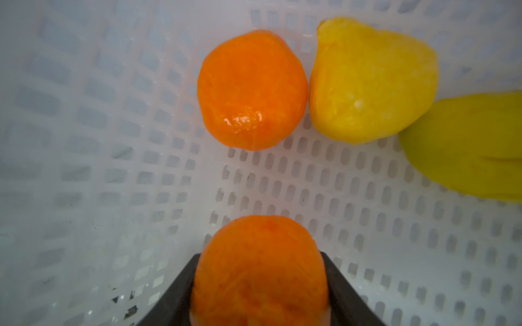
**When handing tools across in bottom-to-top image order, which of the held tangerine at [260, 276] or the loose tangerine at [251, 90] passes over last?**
the loose tangerine

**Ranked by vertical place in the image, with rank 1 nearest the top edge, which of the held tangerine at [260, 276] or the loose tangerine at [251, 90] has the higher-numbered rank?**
the held tangerine

